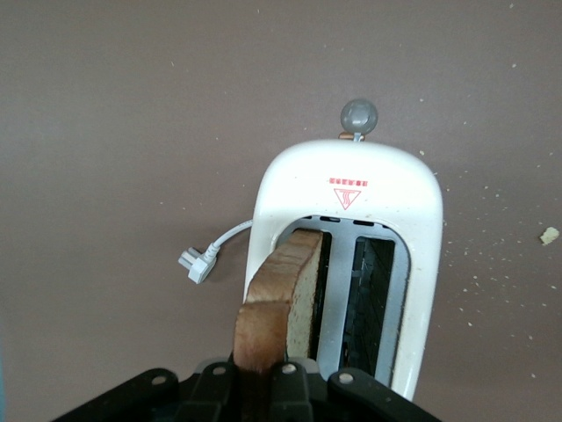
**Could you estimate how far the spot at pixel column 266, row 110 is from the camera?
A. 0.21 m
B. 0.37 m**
B.

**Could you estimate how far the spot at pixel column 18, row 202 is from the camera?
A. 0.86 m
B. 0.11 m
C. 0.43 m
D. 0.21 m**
C.

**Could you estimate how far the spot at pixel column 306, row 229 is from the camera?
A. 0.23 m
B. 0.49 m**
A.

